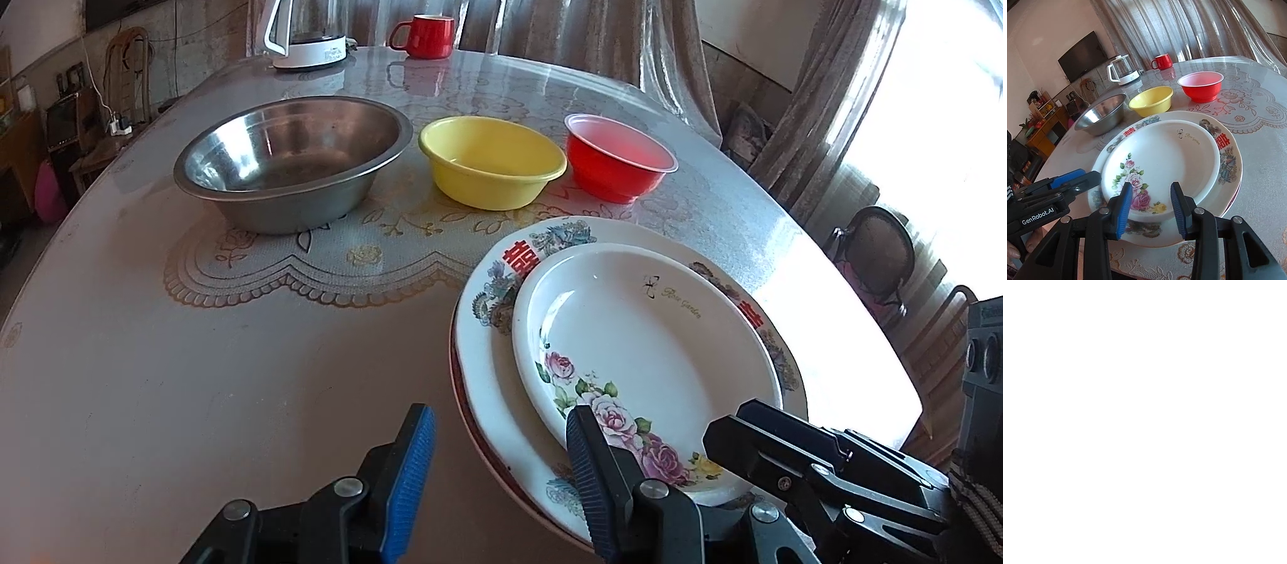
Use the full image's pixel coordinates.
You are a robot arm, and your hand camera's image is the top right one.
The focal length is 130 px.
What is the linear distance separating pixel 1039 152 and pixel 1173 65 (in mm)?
2703

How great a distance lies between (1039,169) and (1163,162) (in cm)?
279.5

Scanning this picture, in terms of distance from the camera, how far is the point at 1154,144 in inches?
8.27

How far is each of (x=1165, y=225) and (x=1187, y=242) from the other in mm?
42

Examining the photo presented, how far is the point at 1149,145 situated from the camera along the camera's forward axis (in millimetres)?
212

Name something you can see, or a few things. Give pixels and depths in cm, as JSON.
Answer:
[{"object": "larger patterned plate", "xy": [1229, 159], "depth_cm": 11.8}, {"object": "rose plate", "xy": [1161, 159], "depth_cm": 18.5}]

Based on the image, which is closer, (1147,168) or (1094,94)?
(1147,168)

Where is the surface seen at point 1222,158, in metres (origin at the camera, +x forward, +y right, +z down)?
(0.127, 0.082, 0.019)

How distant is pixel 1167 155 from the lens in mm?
185

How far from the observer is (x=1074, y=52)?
1.716 meters

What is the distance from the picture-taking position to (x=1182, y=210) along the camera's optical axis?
2.91 inches

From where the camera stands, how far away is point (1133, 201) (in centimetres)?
14.8

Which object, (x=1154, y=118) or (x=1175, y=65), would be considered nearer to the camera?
(x=1154, y=118)

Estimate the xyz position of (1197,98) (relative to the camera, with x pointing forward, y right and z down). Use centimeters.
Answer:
(28.1, 11.4, -9.8)

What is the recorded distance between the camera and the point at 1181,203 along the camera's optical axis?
0.267 feet

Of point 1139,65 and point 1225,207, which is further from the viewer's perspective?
point 1139,65

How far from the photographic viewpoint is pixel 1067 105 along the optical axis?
243.3 cm

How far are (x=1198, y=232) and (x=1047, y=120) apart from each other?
3.142 m
